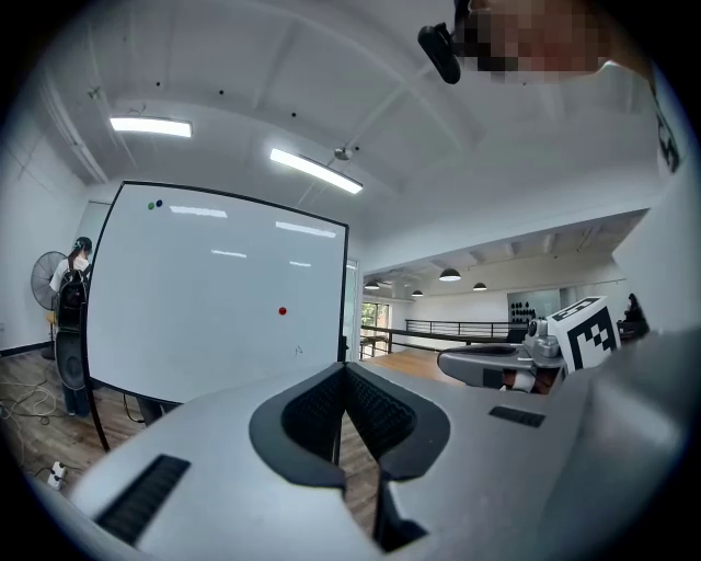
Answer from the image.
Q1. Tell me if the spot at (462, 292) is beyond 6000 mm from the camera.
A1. No.

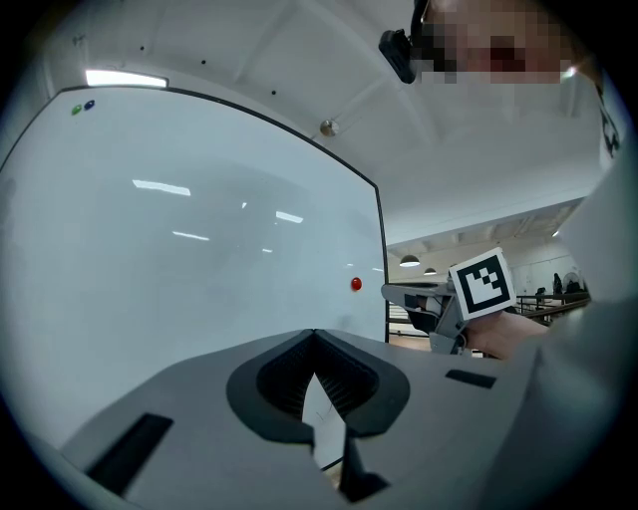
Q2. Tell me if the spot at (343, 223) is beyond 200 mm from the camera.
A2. Yes.

